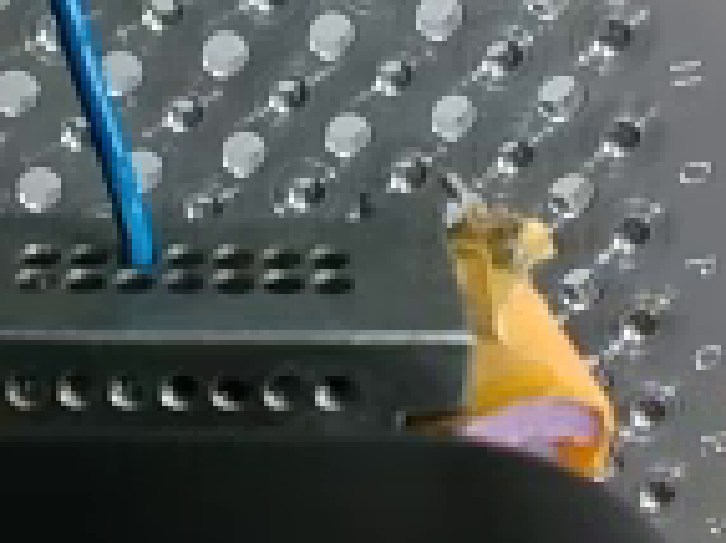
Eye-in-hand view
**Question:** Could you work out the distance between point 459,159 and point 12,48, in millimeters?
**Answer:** 94

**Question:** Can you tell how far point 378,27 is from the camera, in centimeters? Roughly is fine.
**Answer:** 31

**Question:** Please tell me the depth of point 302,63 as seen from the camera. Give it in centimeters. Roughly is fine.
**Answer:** 31

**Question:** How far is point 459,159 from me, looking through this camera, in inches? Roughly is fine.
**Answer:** 13

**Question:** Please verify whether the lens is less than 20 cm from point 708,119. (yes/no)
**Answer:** no

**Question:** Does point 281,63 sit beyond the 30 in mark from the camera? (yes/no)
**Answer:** no

